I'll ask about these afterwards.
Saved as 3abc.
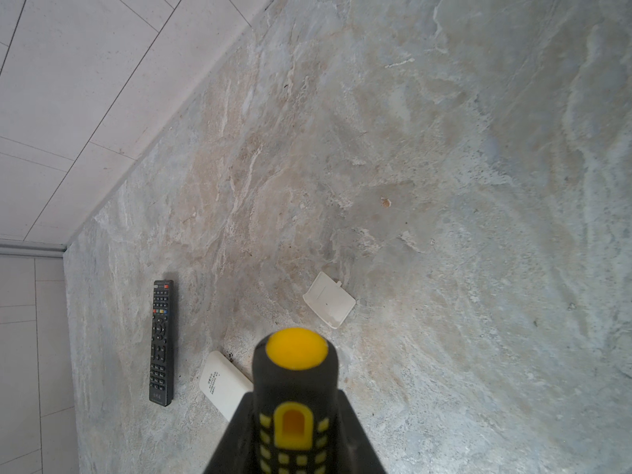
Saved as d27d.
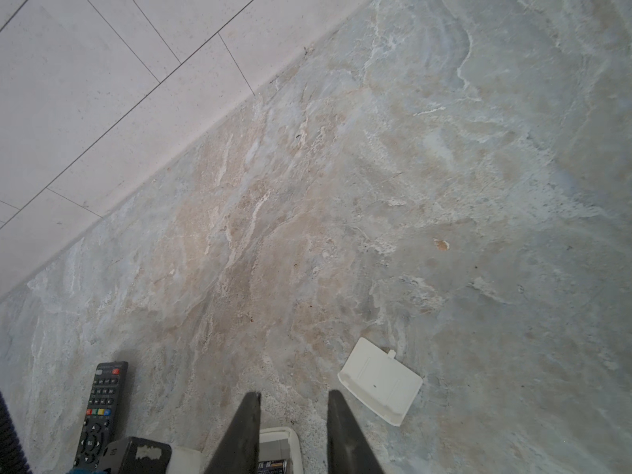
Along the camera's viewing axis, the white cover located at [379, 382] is 7.6 inches out.
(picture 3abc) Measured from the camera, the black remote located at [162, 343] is 14.8 inches away.
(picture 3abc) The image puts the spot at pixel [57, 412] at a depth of 21.1 inches.
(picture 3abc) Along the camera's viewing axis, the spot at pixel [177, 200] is 16.7 inches out.
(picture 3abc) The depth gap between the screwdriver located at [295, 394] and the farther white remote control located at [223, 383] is 9.6 inches.
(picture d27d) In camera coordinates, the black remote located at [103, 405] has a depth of 9.6 inches.
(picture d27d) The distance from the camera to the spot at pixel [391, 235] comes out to 9.3 inches.
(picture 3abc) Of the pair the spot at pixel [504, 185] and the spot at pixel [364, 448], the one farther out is the spot at pixel [504, 185].
